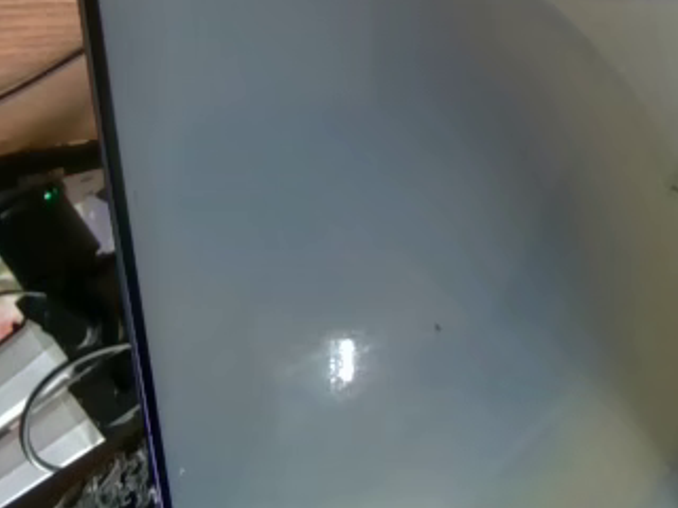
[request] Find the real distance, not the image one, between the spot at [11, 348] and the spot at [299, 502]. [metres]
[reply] About 0.55 metres apart.
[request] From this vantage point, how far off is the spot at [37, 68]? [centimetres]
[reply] That's 44 centimetres.
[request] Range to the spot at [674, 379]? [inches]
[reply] Depth: 3 inches.
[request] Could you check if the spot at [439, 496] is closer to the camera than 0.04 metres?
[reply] No.
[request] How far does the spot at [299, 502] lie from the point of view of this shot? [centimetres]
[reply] Approximately 9 centimetres.
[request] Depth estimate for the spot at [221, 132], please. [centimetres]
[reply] Looks like 7 centimetres.
